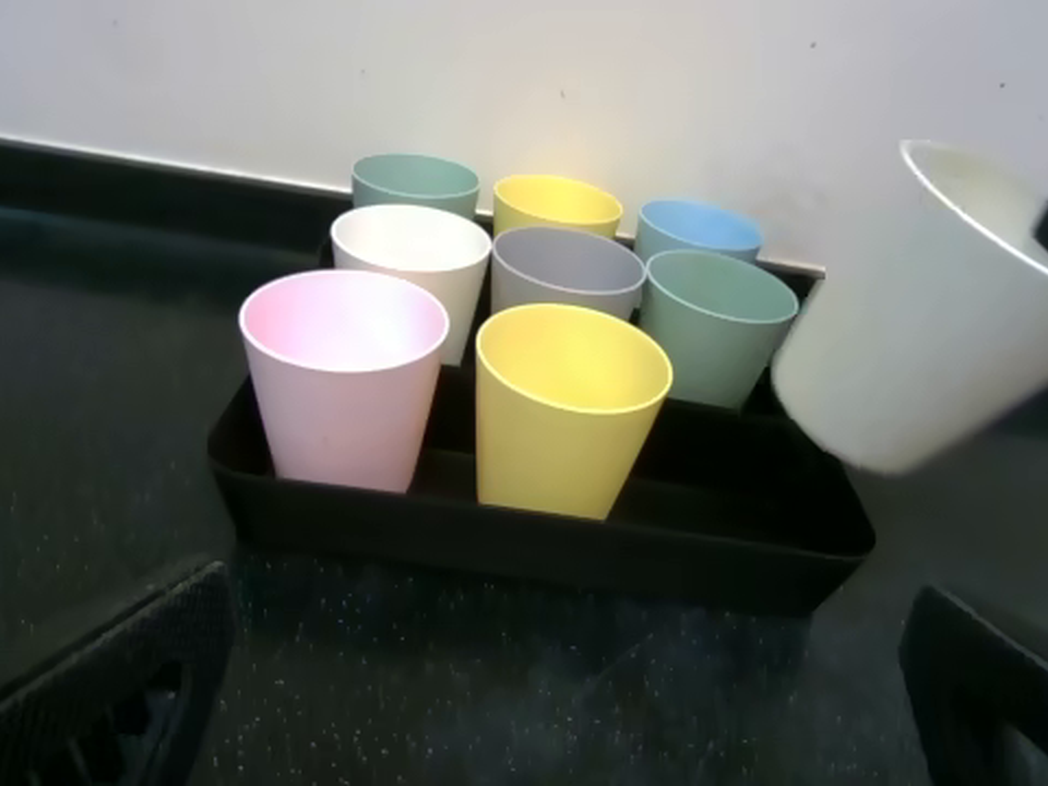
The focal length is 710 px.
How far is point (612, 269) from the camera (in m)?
0.381
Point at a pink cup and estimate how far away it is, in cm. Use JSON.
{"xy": [348, 374], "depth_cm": 24.9}
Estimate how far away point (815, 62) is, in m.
0.465
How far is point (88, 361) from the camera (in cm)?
37.2
